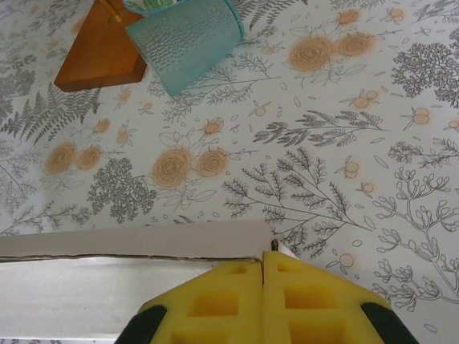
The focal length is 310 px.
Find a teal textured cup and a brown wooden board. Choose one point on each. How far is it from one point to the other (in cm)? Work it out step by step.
Teal textured cup: at (182, 39), depth ~ 28.3 cm
Brown wooden board: at (104, 58), depth ~ 37.7 cm
Difference across the image ~ 11.9 cm
Depth difference = 37.7 - 28.3 = 9.4 cm
Total distance = sqrt(difference across the image**2 + depth difference**2) = sqrt(11.9**2 + 9.4**2) = 15.2 cm
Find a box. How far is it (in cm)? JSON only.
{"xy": [74, 285], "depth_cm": 10.7}
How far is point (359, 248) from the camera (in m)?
0.21
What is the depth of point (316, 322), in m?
0.06
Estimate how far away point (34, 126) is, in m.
0.39
